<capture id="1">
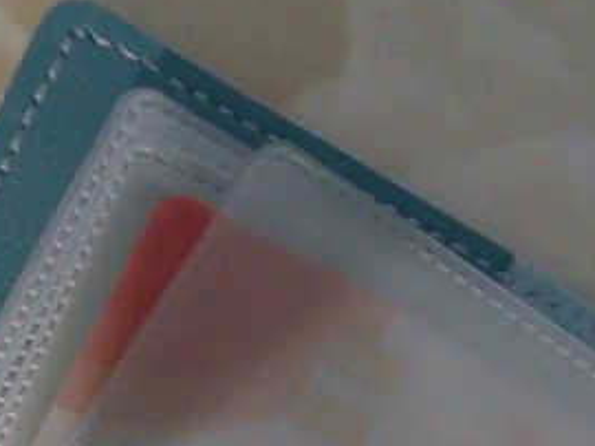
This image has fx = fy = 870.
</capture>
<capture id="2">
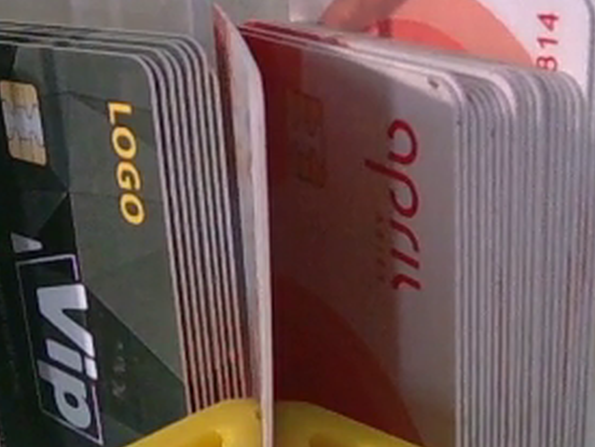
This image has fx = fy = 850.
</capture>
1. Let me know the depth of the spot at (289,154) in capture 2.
10.4 cm
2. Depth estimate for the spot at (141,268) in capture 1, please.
9.4 cm
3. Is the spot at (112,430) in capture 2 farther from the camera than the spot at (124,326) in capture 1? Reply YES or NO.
YES
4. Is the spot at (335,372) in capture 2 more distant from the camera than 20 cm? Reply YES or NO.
NO
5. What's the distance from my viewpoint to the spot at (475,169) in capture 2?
8.3 cm
